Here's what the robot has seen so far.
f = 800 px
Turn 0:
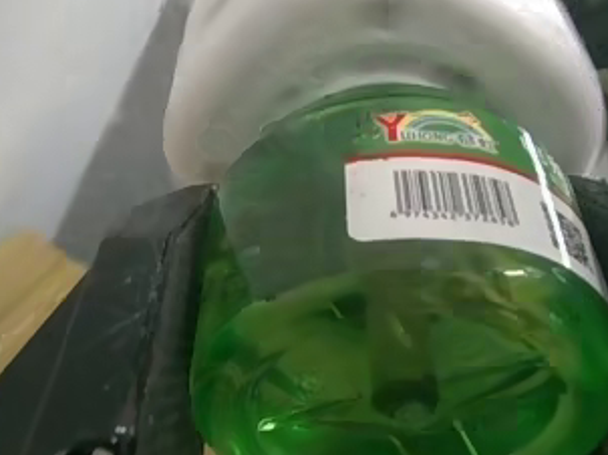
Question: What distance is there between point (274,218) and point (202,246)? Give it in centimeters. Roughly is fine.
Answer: 1 centimetre

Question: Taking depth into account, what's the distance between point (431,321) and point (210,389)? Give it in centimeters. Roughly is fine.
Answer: 2 centimetres

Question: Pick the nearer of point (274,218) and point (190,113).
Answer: Point (274,218)

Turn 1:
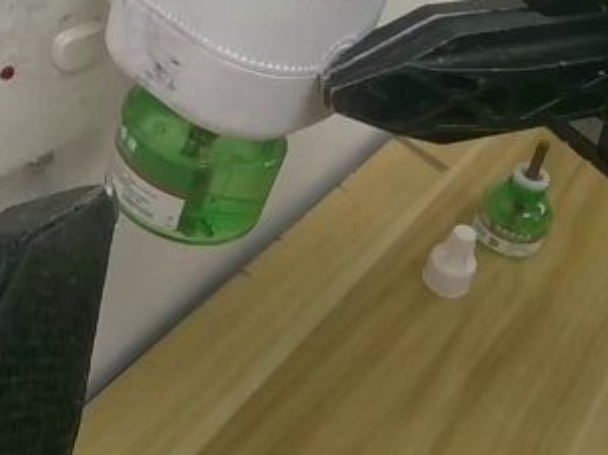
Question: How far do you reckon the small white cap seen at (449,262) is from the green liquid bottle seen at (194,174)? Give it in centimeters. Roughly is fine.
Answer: 29 centimetres

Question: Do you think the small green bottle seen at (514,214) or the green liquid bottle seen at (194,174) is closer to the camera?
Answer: The green liquid bottle

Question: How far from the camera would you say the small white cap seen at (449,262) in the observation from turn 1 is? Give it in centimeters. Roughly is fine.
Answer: 45 centimetres

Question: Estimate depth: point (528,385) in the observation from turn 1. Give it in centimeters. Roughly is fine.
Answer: 43 centimetres

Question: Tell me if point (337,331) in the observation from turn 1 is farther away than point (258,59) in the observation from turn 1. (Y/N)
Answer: Y

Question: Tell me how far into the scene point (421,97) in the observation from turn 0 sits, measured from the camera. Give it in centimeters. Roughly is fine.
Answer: 8 centimetres

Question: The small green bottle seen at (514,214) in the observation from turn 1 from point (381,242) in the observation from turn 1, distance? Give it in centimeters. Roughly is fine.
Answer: 8 centimetres

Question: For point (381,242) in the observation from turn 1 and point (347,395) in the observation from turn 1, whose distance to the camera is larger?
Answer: Point (381,242) in the observation from turn 1

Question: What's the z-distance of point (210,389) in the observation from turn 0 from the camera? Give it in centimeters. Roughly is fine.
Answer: 8 centimetres

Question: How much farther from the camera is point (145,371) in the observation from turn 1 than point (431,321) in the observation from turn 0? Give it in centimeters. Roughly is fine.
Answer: 33 centimetres

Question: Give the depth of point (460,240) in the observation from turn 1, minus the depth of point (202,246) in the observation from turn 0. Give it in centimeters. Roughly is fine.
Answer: 36 centimetres

